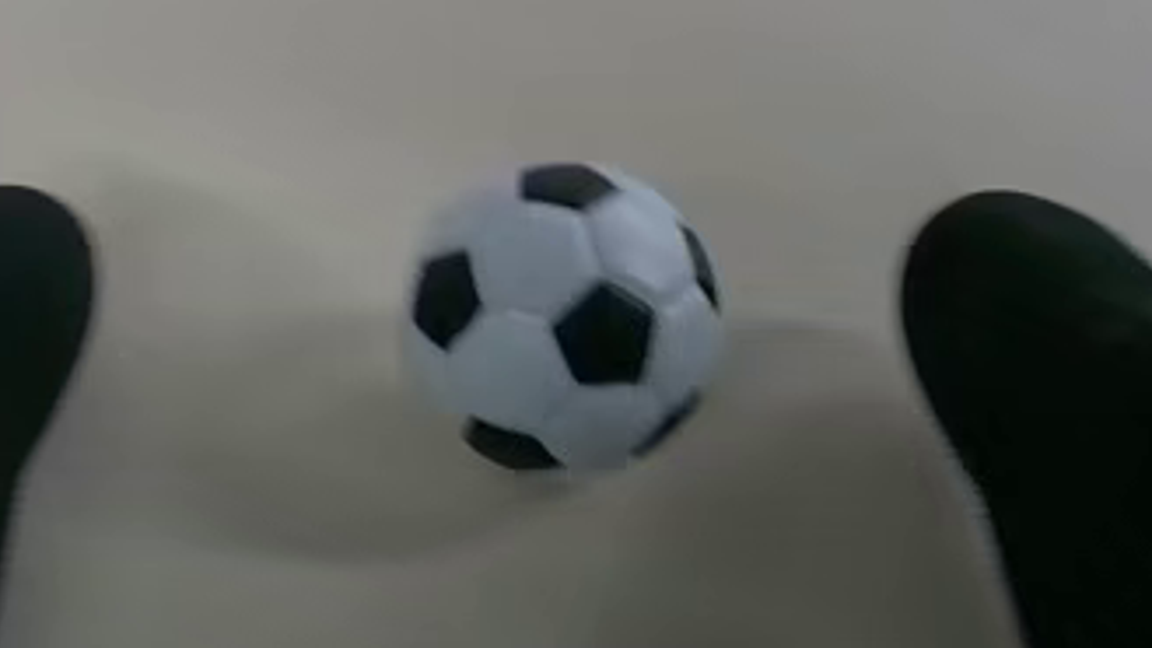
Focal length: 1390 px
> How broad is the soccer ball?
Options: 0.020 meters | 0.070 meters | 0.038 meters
0.020 meters
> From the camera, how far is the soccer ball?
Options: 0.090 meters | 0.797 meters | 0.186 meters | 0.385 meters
0.090 meters
